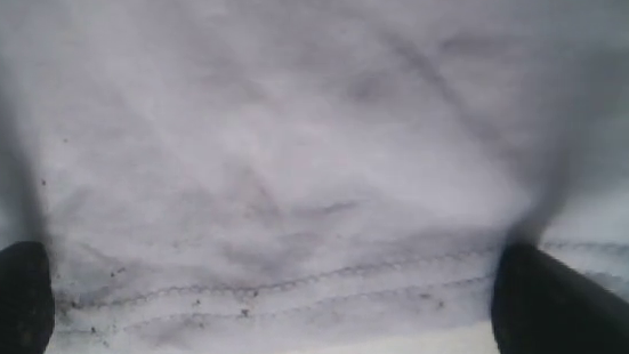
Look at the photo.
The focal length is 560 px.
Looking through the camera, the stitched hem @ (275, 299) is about 12.8 cm away.
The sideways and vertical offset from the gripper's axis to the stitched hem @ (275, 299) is 0.1 cm to the right and 1.0 cm down.
